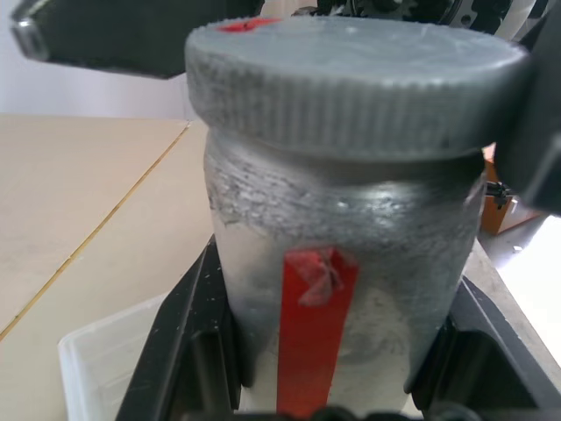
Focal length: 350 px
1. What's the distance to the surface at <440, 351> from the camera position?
Approximately 2.5 inches
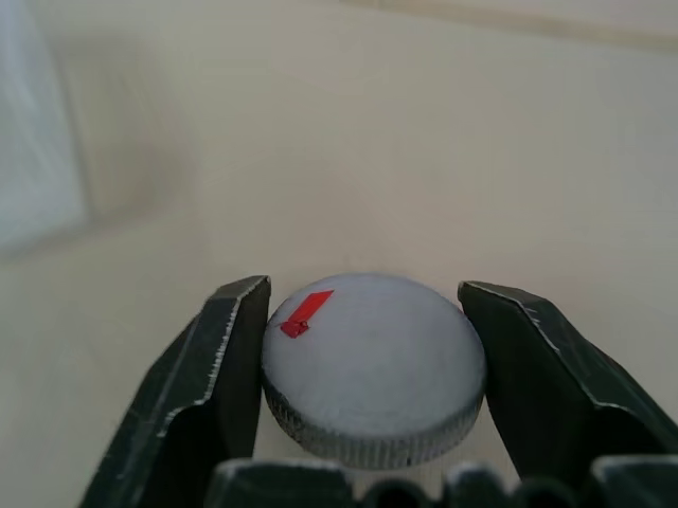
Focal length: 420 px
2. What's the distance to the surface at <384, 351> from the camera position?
Approximately 3.2 inches
